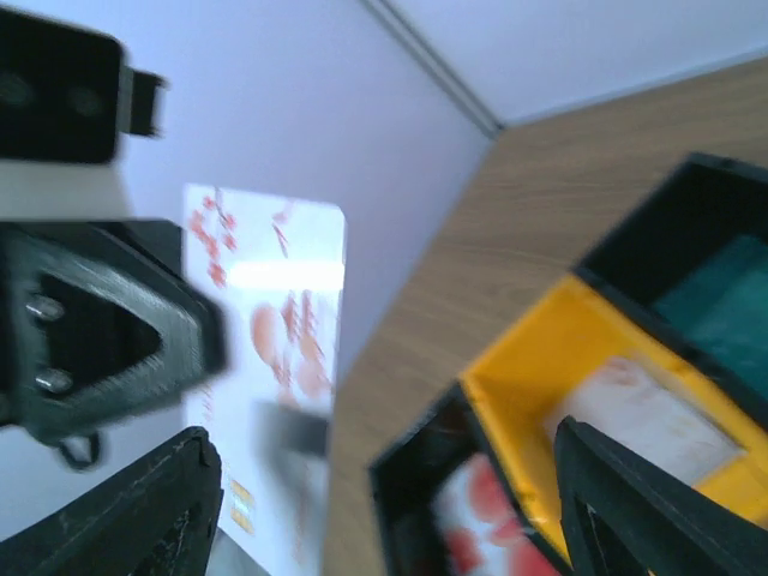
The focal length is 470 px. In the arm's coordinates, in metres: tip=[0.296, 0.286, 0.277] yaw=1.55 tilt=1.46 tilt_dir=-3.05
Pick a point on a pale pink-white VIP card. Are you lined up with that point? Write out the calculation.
Pale pink-white VIP card: at (262, 255)
Where the gripper would land if lowered vertically: (388, 451)
Error right in the image ≈ 0.007 m (as if seen from straight overhead; perspective puts the point's pixel left of the landing spot)
Error up in the image ≈ 0.021 m
Image right, in the arm's axes = (cos(yaw), sin(yaw)) = (cos(1.55), sin(1.55)) = (0.021, 1.000)
Image up, in the arm's axes = (-sin(yaw), cos(yaw)) = (-1.000, 0.021)
Move = error right × image right + error up × image up = 0.007 × (0.021, 1.000) + 0.021 × (-1.000, 0.021) = (-0.021, 0.007) m
Goal = tip + move = (0.296, 0.286) + (-0.021, 0.007) = (0.275, 0.293) m
Length of the move = √((-0.021)² + 0.007²) = 0.022 m
Lined up (within 0.02 m)? 0.022 ≥ 0.02, so no
